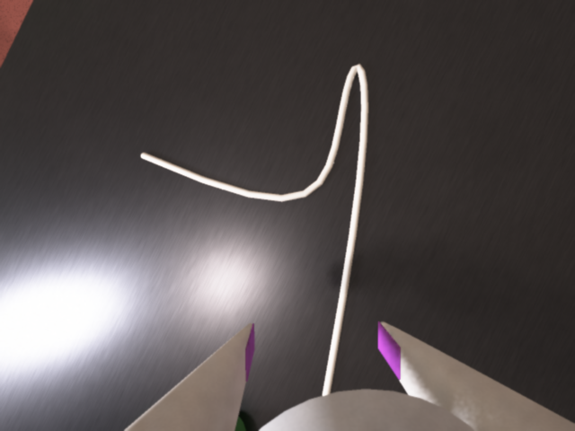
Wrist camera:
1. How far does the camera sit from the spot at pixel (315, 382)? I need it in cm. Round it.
Approximately 22 cm.
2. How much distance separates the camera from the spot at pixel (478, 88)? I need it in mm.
Approximately 216 mm.
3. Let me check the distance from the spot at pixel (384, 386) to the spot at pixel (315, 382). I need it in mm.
Approximately 54 mm.
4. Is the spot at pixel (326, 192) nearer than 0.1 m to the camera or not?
No.
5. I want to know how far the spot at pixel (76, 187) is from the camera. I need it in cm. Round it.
Approximately 27 cm.
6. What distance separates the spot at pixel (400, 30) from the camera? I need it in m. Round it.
Approximately 0.23 m.
